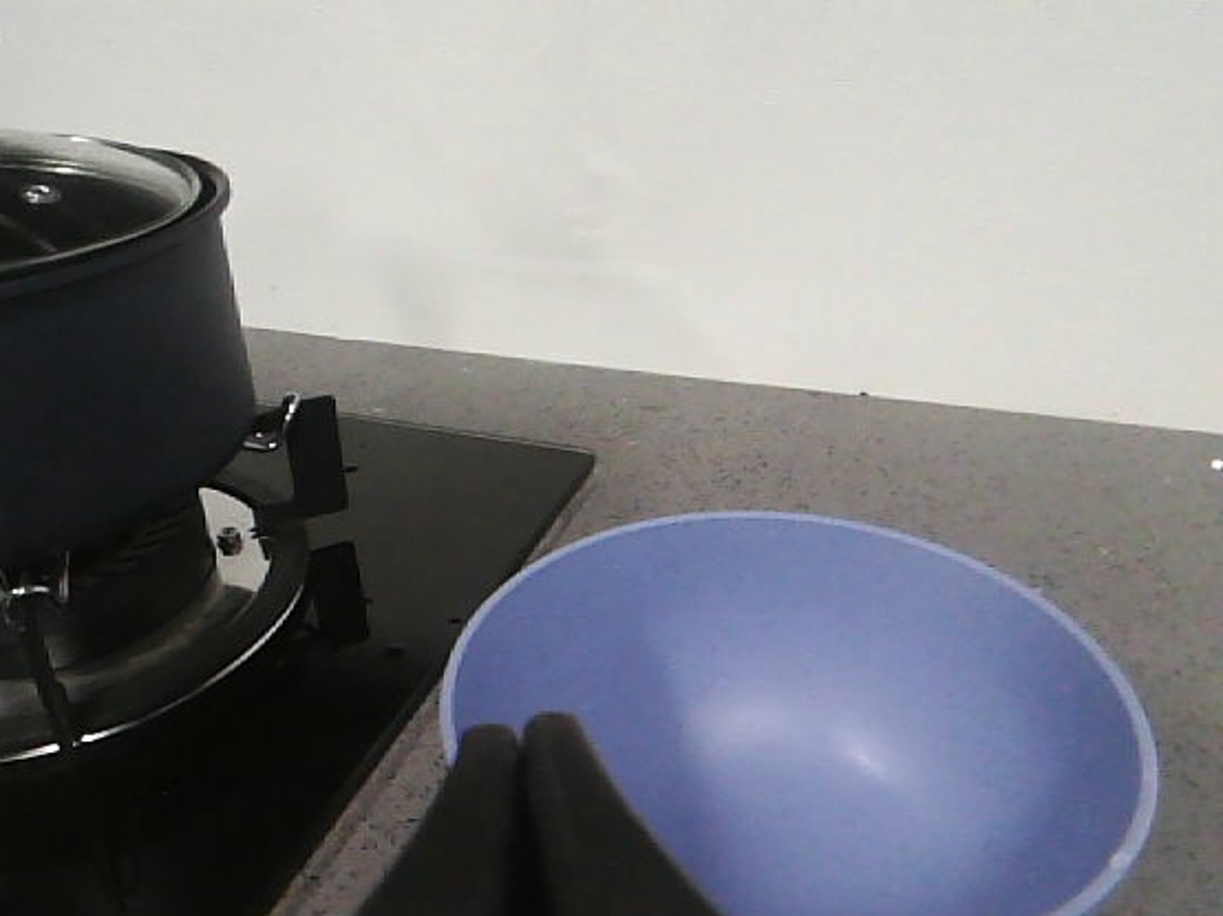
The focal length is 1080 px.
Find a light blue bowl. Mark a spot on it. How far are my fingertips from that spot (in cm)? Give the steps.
Where the fingertips would meet: pixel (531, 800), depth ≈ 11.7 cm
Light blue bowl: pixel (886, 755), depth ≈ 29.3 cm
Forward = object depth - fingertip depth = 29.3 - 11.7 = 17.6 cm
Right of the fingertips ≈ 9.7 cm
Down from the fingertips ≈ 3.5 cm
Straight-line distance = √(forward² + right² + down²) = √(17.6² + 9.7² + 3.5²) = 20.4 cm
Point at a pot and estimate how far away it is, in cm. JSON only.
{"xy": [34, 380], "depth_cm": 28.4}
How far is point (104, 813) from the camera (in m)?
0.309
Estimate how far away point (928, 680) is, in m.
0.289
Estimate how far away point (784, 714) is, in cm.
30.7
